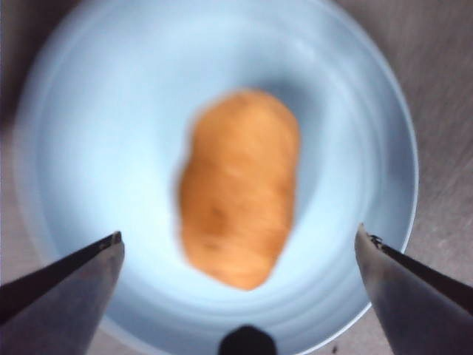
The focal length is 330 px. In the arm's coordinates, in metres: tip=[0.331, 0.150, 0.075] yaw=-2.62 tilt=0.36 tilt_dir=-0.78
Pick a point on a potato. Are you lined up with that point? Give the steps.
Potato: at (239, 188)
Going straight down, the gripper lands at: (244, 235)
Offset right in the image ≈ -0.002 m
Offset up in the image ≈ 0.021 m
Image right, in the arm's axes = (cos(yaw), sin(yaw)) = (cos(-2.62), sin(-2.62)) = (-0.867, -0.498)
Image up, in the arm's axes = (-sin(yaw), cos(yaw)) = (0.498, -0.867)
Move = offset right × image right + offset up × image up = -0.002 × (-0.867, -0.498) + 0.021 × (0.498, -0.867) = (0.012, -0.017) m
Target = tip + move = (0.331, 0.150) + (0.012, -0.017) = (0.343, 0.133) m
Distance to move = √(0.012² + (-0.017)²) = 0.021 m
Lined up (within 0.02 m)? 0.021 ≥ 0.02, so no
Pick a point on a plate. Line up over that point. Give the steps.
Plate: at (74, 148)
Going straight down, the gripper lands at: (244, 235)
Offset right in the image ≈ -0.099 m
Offset up in the image ≈ 0.039 m
Image right, in the arm's axes = (cos(yaw), sin(yaw)) = (cos(-2.62), sin(-2.62)) = (-0.867, -0.498)
Image up, in the arm's axes = (-sin(yaw), cos(yaw)) = (0.498, -0.867)
Move = offset right × image right + offset up × image up = -0.099 × (-0.867, -0.498) + 0.039 × (0.498, -0.867) = (0.105, 0.015) m
Target = tip + move = (0.331, 0.150) + (0.105, 0.015) = (0.436, 0.165) m
Distance to move = √(0.105² + 0.015²) = 0.106 m
Lined up before moving (within 0.02 m)? 0.106 ≥ 0.02, so no
